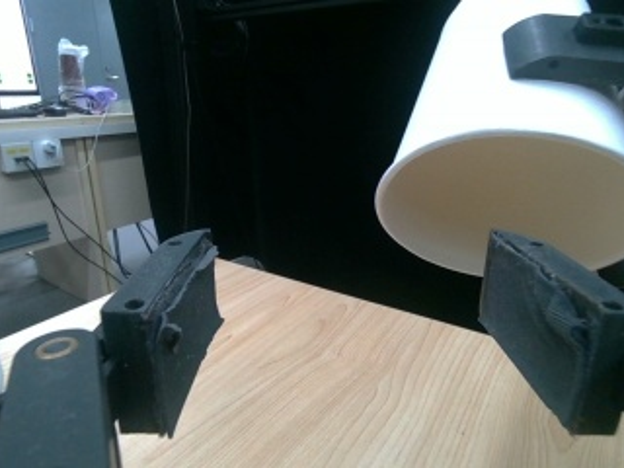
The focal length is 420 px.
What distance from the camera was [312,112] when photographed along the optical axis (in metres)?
1.26

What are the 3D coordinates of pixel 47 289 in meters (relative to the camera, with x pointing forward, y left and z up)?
(1.773, 1.127, -0.237)

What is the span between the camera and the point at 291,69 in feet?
4.15

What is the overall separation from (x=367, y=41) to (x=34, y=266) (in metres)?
1.84

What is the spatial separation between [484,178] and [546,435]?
0.25 metres

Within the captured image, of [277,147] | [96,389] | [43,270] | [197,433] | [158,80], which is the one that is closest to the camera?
[96,389]

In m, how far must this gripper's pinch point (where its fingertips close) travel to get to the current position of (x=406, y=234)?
0.06

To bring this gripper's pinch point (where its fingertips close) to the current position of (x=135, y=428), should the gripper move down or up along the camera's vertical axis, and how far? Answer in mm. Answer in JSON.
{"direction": "down", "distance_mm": 26}

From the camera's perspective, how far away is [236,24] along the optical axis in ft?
4.35

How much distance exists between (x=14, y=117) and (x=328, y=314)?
141.9 centimetres

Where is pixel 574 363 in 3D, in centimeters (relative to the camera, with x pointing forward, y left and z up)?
(7.1, -4.4, -2.2)

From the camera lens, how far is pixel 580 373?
7.0cm

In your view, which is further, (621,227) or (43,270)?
(43,270)

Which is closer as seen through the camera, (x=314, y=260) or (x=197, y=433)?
(x=197, y=433)

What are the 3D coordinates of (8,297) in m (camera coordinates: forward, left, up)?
(1.703, 1.247, -0.260)

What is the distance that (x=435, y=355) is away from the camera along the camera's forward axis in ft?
1.26

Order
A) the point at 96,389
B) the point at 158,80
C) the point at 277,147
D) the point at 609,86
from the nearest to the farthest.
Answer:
the point at 96,389, the point at 609,86, the point at 158,80, the point at 277,147

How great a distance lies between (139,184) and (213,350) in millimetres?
1362

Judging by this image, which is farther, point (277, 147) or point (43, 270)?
point (43, 270)

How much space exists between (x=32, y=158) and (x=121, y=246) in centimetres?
52.3

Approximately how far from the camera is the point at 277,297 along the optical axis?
489 mm

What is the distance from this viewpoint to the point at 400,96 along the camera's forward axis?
1063 millimetres

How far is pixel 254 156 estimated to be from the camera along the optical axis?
1472 mm

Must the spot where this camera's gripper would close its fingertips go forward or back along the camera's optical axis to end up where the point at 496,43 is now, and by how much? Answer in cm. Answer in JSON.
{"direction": "forward", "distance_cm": 3.5}

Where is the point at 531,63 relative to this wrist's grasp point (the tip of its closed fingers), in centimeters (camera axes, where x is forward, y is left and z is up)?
(1.4, -5.8, 5.9)

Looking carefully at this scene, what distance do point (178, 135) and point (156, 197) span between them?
21.4 cm

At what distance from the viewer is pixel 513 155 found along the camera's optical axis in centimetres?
13.3
